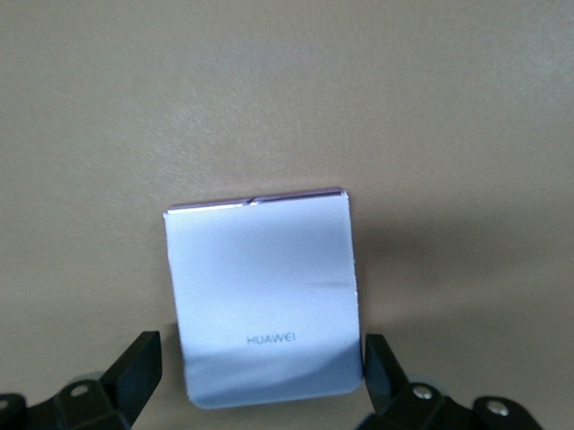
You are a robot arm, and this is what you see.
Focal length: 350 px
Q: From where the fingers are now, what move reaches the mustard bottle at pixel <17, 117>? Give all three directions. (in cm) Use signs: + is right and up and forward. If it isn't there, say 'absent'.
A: absent
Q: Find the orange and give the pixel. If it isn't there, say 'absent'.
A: absent
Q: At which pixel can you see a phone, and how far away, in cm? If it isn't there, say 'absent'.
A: <262, 296>, 14.3 cm
